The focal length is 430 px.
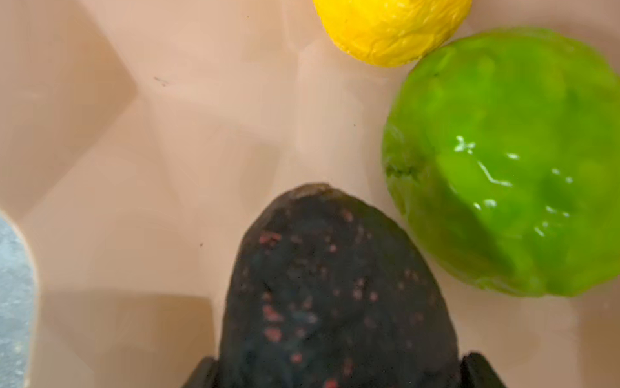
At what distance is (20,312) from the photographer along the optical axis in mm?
180

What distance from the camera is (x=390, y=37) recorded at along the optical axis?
107 mm

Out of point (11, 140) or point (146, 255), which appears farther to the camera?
point (146, 255)

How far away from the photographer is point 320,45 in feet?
0.504

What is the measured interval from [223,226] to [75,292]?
46 mm

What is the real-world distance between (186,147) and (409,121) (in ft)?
0.249

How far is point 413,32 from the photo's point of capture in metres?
0.107

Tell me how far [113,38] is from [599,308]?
0.177 m

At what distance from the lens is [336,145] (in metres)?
0.162

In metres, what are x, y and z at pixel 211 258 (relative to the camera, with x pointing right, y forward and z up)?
(-0.033, 0.153, -0.019)

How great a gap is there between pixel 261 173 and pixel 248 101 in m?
0.025

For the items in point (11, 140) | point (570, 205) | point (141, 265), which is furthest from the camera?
point (141, 265)

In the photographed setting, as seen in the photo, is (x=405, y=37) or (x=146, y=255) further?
(x=146, y=255)

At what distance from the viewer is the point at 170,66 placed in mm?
141

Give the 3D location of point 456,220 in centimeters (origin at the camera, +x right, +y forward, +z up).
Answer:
(3.7, 10.9, -0.6)

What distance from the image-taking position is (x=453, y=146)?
0.102 metres

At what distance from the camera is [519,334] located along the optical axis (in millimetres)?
154

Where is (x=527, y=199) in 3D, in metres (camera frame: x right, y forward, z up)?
(0.050, 0.097, -0.001)

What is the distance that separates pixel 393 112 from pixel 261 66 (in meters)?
0.054

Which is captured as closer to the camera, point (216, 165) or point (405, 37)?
point (405, 37)

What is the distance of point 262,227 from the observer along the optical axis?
85 mm

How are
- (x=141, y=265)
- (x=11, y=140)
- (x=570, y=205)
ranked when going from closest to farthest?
(x=570, y=205), (x=11, y=140), (x=141, y=265)

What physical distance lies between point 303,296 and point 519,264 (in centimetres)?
5.9
